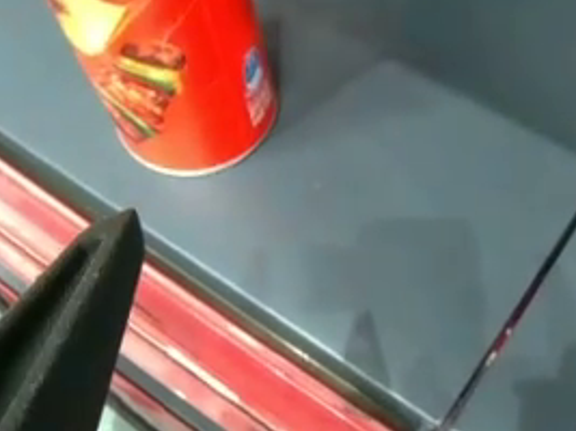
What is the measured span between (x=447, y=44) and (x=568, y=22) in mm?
57

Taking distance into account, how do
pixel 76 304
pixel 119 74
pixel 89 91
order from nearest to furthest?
pixel 76 304 < pixel 119 74 < pixel 89 91

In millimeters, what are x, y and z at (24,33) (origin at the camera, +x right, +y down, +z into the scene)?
(-120, -84, 352)

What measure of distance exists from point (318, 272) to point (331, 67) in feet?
0.325

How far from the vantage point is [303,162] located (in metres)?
0.297

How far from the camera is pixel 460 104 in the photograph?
0.990ft

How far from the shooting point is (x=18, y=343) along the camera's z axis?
0.095 meters

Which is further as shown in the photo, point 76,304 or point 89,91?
point 89,91

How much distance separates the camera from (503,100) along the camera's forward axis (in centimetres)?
30.1

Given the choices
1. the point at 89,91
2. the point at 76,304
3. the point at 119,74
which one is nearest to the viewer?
the point at 76,304

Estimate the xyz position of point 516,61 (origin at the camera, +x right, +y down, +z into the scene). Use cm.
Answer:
(10.2, -6.9, 31.0)

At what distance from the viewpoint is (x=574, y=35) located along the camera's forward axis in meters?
0.314

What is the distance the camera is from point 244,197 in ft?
0.959

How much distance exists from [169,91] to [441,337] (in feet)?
0.421

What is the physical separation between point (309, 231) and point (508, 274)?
0.258 ft

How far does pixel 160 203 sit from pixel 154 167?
0.015 metres

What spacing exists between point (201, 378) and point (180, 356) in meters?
0.013

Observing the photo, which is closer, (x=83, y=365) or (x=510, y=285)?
(x=83, y=365)

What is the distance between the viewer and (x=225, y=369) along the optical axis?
0.947 ft

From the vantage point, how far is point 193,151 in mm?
281

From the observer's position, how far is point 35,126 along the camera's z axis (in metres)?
0.325

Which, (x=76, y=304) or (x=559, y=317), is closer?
(x=76, y=304)

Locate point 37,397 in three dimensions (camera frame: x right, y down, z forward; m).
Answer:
(-0.029, 0.022, 0.087)
